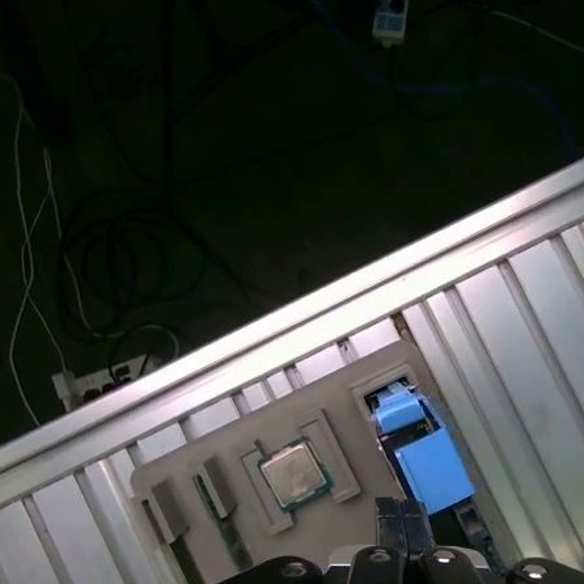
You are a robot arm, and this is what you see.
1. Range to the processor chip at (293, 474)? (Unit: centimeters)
32.6
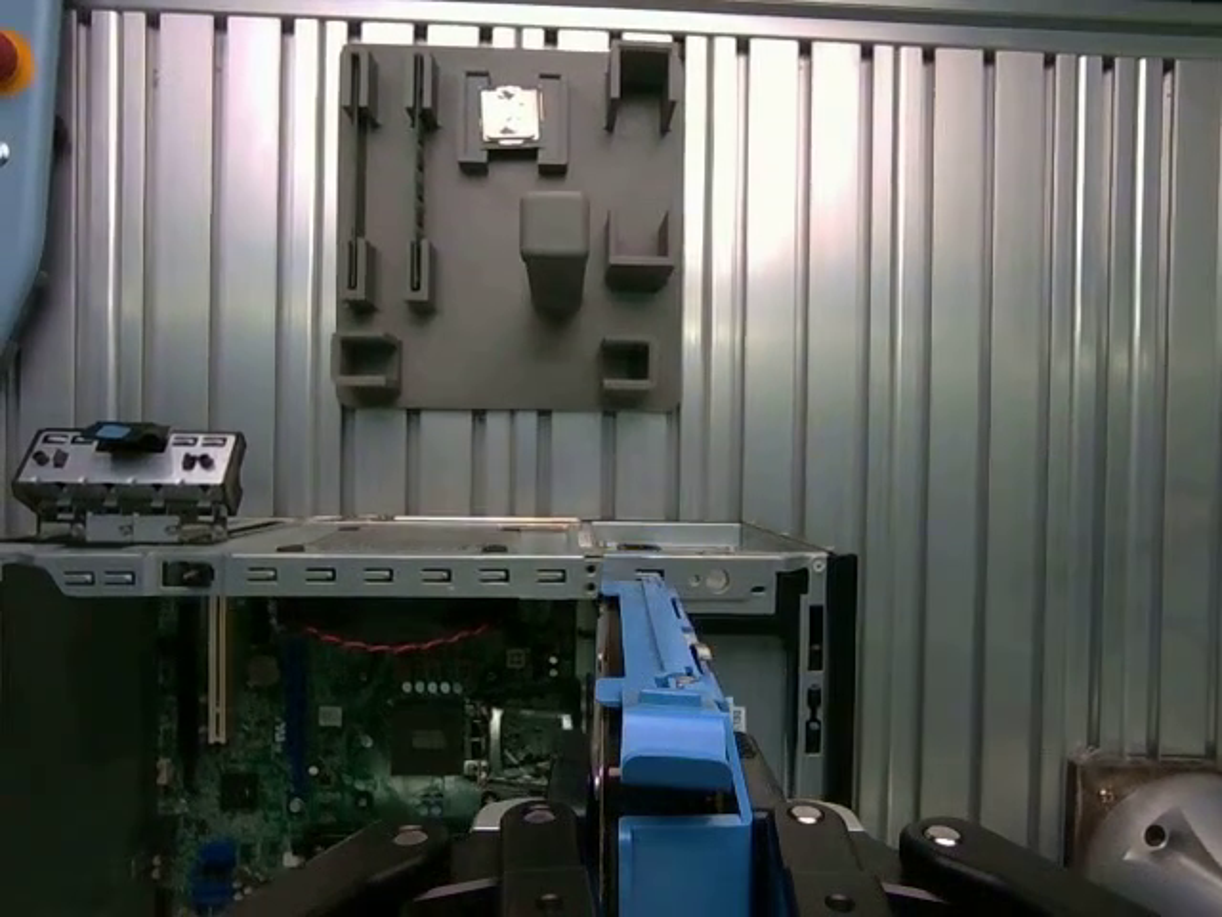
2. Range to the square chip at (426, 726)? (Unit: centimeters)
44.3
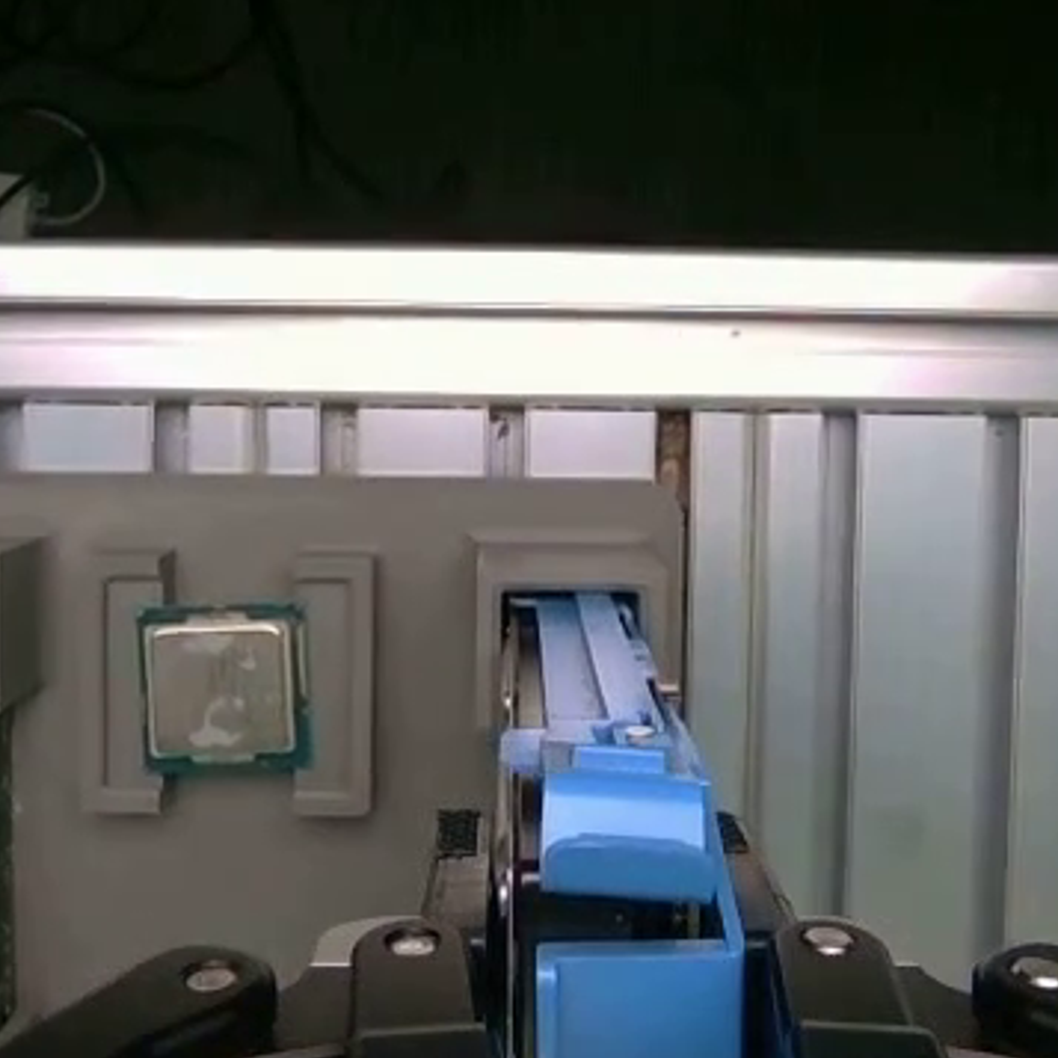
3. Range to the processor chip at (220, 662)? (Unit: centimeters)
26.0
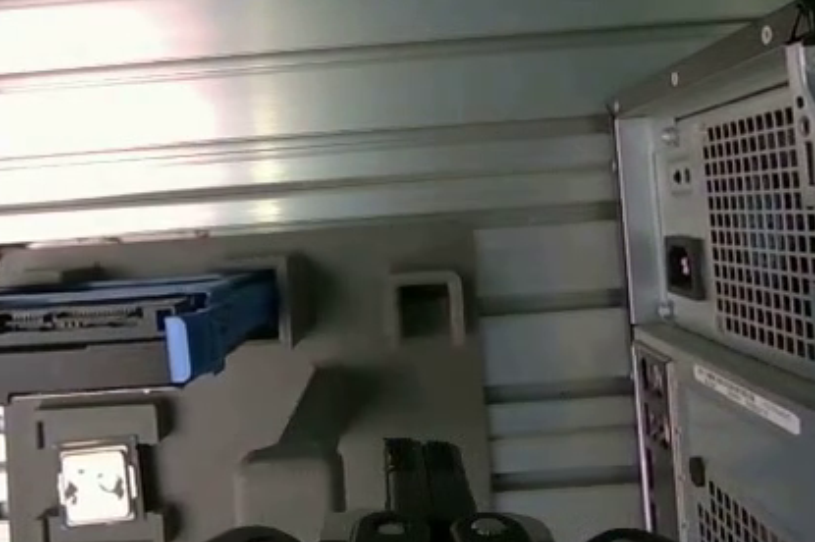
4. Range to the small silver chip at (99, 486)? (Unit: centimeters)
33.6
